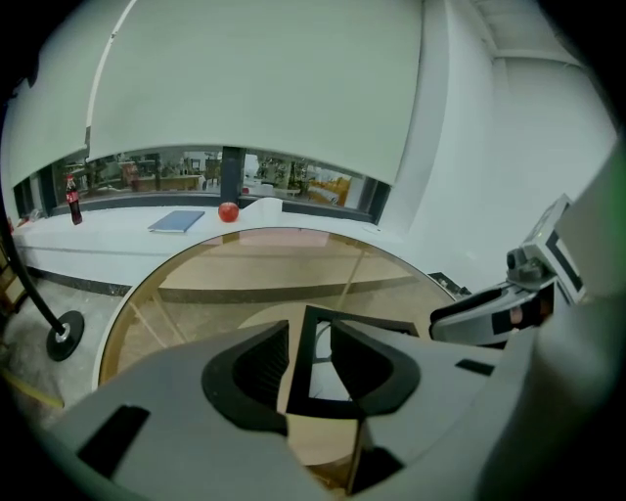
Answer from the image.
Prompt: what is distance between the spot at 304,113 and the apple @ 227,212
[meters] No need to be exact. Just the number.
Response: 0.52

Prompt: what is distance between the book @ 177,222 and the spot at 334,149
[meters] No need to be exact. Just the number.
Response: 0.72

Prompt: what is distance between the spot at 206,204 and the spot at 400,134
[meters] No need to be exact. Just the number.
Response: 1.12

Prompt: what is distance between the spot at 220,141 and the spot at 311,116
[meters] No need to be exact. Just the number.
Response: 0.39

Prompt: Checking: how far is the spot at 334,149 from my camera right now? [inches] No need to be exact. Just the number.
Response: 24

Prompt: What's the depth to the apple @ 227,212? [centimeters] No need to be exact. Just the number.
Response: 50

